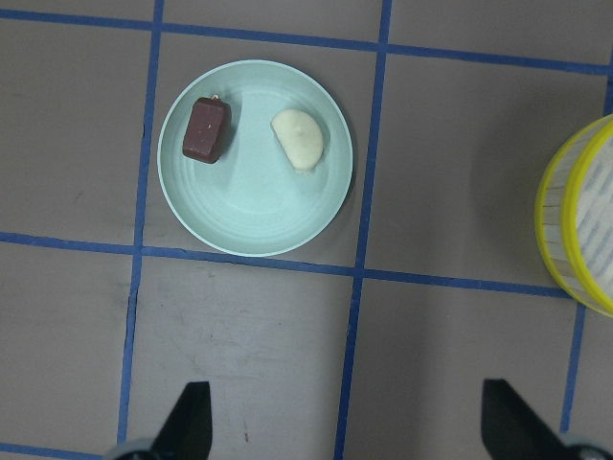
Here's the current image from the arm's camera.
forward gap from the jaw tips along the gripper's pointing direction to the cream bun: 28.8 centimetres
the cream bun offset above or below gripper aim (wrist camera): up: 11.7 centimetres
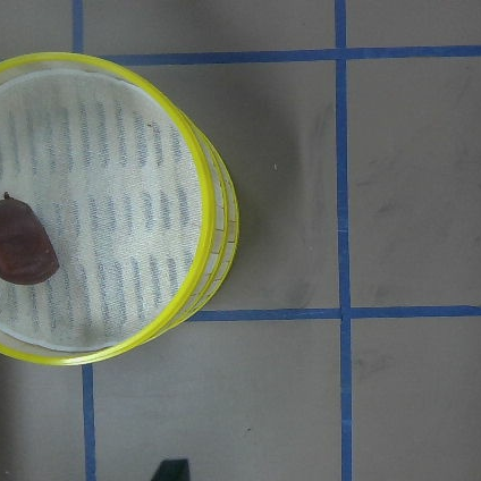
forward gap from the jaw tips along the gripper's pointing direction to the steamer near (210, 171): 22.1 centimetres
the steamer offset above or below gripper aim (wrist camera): up: 10.9 centimetres
